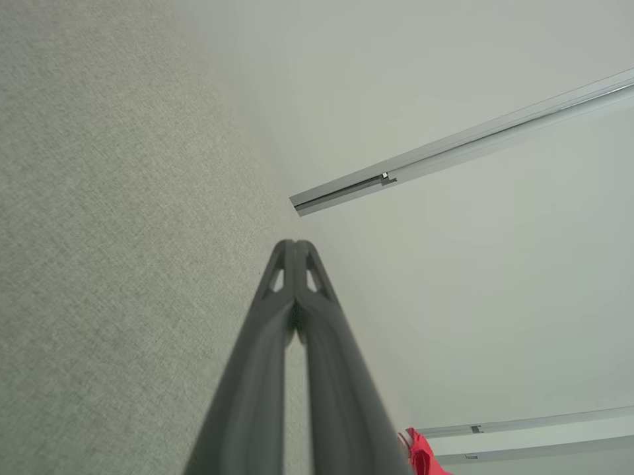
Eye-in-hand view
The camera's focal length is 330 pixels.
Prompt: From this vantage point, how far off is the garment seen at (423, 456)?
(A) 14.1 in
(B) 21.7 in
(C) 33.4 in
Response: (B)

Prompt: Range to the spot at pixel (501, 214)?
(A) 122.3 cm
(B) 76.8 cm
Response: (B)

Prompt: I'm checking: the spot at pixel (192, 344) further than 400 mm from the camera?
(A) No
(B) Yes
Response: (A)

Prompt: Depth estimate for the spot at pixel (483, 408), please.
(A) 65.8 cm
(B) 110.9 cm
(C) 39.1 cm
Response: (B)

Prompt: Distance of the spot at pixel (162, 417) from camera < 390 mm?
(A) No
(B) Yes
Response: (B)

